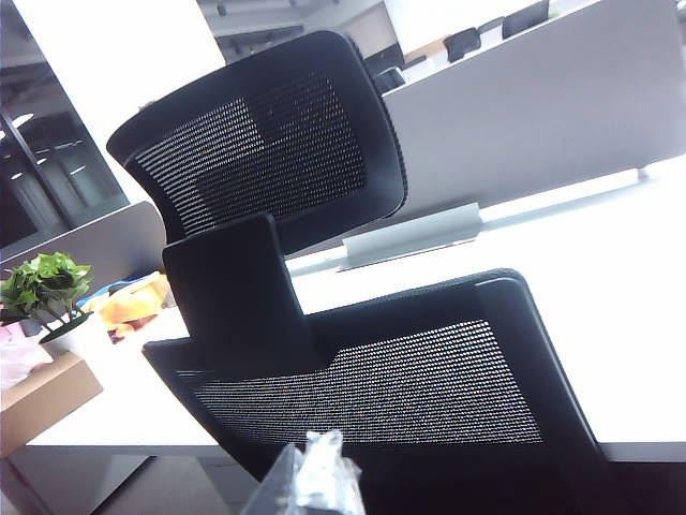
<question>what depth is the spot at pixel 70,461 at</question>
<answer>About 94.8 in</answer>
<question>Guess how far the spot at pixel 377,379 is from the lens.</question>
<answer>About 18.8 in</answer>
<question>Depth difference? the spot at pixel 527,193 vs. the spot at pixel 584,31.</question>
<answer>About 8.3 in</answer>
